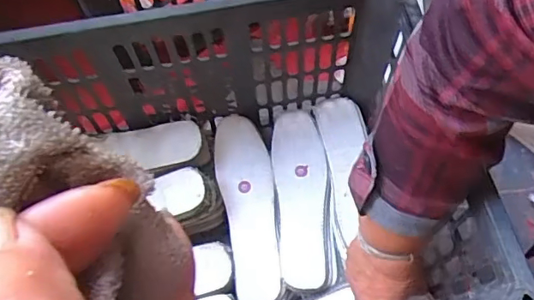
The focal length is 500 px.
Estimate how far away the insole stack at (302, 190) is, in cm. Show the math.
Endpoints: (294, 110), (310, 292)
True span ≈ 23.4 cm
Span in pixels = √((310 − 294)² + (292 − 110)²) = 183 px
Distance = focal length × true span ÷ span in pixels = 500 × 23.4 ÷ 183 = 63.9 cm
